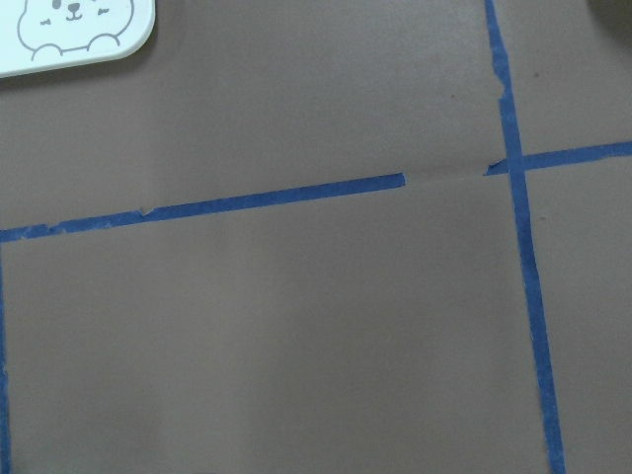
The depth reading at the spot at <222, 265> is three hundred thirty-one millimetres.
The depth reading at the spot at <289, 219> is three hundred twenty-five millimetres.
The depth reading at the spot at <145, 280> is three hundred forty millimetres.
